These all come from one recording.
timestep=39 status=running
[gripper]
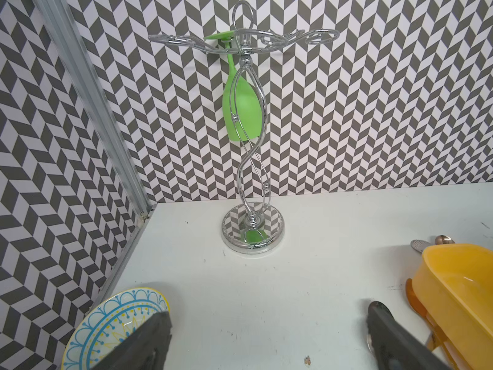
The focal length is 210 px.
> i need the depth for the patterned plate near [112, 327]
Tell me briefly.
Around 30.2 centimetres.
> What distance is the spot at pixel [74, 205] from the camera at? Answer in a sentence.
That's 40.4 centimetres.
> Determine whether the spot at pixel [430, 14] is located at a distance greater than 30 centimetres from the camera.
yes
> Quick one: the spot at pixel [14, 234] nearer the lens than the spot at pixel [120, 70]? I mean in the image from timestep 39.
yes
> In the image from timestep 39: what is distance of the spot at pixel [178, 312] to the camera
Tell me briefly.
Somewhere near 35.0 centimetres.
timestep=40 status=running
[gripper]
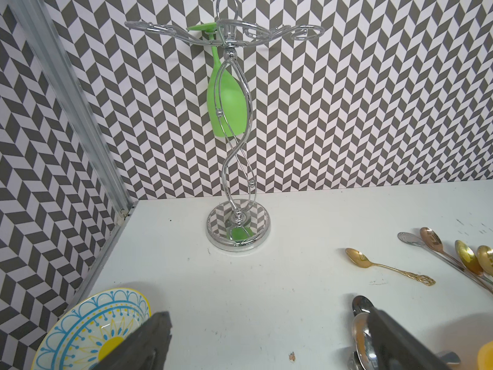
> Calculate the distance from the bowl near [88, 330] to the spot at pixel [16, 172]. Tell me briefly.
Around 24.4 centimetres.
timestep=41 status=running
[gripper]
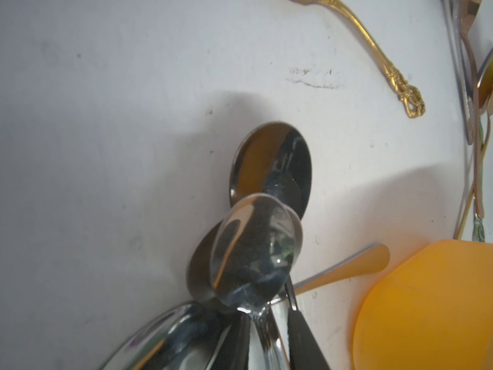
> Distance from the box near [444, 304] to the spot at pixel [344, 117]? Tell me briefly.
10.9 centimetres
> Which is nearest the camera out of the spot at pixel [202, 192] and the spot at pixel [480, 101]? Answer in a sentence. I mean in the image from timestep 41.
Pretty sure it's the spot at pixel [202, 192].
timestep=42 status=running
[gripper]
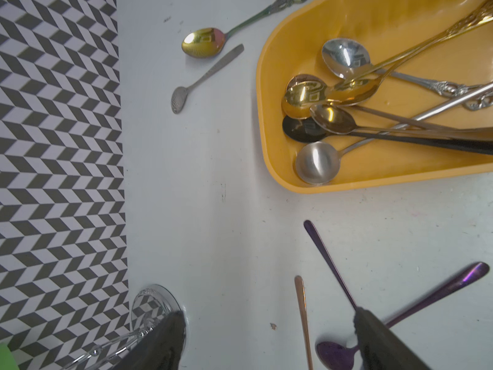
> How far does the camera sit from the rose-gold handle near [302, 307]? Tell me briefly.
27.2 centimetres.
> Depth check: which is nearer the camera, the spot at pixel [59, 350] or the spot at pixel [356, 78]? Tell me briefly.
Looks like the spot at pixel [356, 78].
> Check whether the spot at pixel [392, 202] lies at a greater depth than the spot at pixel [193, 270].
no
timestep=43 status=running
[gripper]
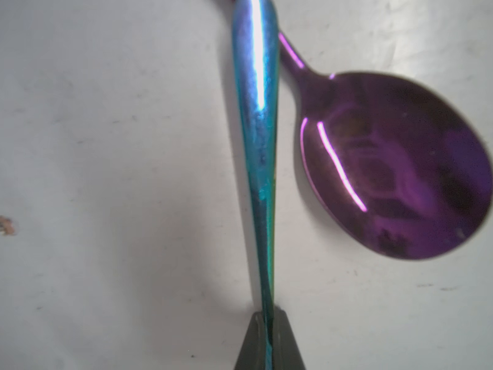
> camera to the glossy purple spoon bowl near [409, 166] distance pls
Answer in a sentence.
That's 6.0 centimetres.
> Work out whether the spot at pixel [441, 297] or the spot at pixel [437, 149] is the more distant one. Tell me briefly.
The spot at pixel [441, 297], by depth.
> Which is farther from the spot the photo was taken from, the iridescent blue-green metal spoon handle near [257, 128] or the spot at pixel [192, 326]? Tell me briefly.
The spot at pixel [192, 326], I'd say.
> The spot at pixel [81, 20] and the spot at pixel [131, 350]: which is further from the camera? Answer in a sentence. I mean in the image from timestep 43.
The spot at pixel [131, 350] is further.
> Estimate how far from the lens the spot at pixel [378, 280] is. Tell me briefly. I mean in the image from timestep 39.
36.1 centimetres.
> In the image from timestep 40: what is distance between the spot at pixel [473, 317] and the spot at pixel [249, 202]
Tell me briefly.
Just about 45.6 centimetres.
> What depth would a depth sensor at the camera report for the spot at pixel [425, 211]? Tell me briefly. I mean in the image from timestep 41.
Maybe 16.6 centimetres.
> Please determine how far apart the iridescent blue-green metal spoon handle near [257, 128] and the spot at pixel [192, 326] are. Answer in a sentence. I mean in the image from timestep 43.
It comes to 9.9 centimetres.
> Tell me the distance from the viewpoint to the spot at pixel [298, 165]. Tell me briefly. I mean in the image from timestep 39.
Estimated at 55.0 centimetres.
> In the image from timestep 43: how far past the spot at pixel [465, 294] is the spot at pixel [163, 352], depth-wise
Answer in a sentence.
The spot at pixel [163, 352] is 3.6 centimetres farther back.
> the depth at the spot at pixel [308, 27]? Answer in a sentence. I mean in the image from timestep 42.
The depth is 22.2 centimetres.
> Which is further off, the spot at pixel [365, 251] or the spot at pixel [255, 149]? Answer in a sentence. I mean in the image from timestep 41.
The spot at pixel [365, 251] is further away.
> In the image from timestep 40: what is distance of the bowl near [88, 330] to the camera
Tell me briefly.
Estimated at 28.9 centimetres.
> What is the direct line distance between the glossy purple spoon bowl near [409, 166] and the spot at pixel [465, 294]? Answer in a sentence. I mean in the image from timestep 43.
It comes to 6.8 centimetres.
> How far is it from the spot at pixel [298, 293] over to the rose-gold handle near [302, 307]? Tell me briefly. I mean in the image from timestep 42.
Straight line: 1.9 centimetres.
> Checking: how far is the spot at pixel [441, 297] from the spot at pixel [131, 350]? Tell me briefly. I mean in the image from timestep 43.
About 16.1 centimetres apart.
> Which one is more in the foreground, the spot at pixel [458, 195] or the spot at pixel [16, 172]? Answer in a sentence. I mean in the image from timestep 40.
The spot at pixel [16, 172] is nearer.
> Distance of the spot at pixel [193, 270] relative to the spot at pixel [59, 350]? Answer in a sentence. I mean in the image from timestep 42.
The distance is about 30.3 centimetres.
